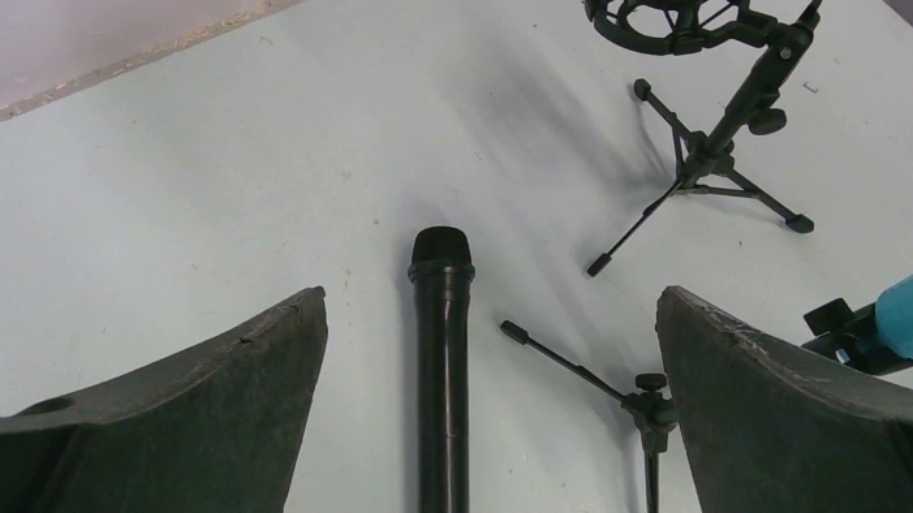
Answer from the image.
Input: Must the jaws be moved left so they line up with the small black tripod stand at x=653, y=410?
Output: No
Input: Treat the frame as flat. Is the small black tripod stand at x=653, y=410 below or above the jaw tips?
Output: The small black tripod stand at x=653, y=410 appears below the jaw tips in the frame.
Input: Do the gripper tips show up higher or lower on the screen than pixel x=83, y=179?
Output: The gripper tips are lower in the photo.
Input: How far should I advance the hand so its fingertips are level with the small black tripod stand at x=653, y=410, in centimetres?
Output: Close to 6.8 cm.
